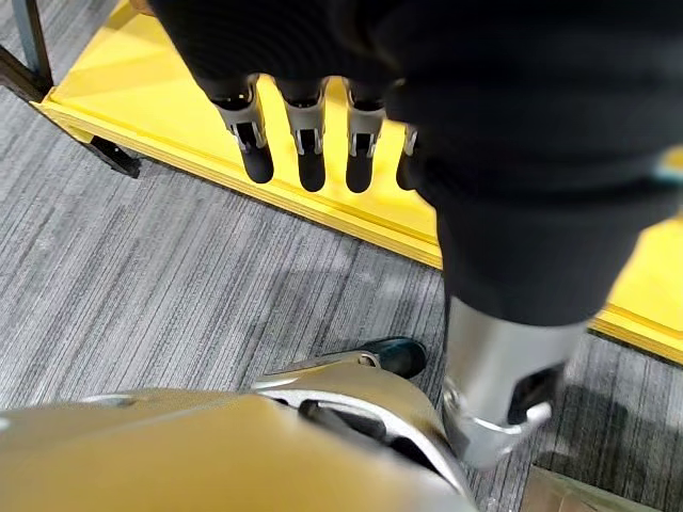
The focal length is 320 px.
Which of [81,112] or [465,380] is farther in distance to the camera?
[81,112]

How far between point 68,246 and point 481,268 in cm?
75.9

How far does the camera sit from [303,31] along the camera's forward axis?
63 millimetres

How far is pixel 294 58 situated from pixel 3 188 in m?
0.873

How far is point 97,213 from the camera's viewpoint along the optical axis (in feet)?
1.993

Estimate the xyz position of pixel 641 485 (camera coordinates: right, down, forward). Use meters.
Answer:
(0.438, 0.332, 0.476)

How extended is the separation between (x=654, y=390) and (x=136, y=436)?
705 mm

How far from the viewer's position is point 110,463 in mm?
79

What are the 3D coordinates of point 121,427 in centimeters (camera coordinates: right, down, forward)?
(-6.8, 4.8, 9.5)

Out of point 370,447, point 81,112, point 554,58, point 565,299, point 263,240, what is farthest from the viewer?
point 263,240

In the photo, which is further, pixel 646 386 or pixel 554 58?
pixel 646 386

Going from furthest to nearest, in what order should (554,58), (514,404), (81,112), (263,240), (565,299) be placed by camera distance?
(263,240) > (81,112) > (514,404) > (565,299) > (554,58)

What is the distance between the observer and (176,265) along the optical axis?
22.90 inches

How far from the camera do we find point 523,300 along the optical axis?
65 mm

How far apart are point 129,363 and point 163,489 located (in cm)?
58.2

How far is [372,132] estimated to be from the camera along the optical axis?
0.145 meters

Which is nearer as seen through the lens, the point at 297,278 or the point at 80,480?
the point at 80,480

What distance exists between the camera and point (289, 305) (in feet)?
1.829

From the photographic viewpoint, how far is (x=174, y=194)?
2.019 ft

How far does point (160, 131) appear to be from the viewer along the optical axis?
413 mm

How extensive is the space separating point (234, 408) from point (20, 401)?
0.683 m

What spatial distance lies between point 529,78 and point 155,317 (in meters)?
0.642

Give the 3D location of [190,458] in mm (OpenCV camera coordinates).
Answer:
(-43, 52, 86)
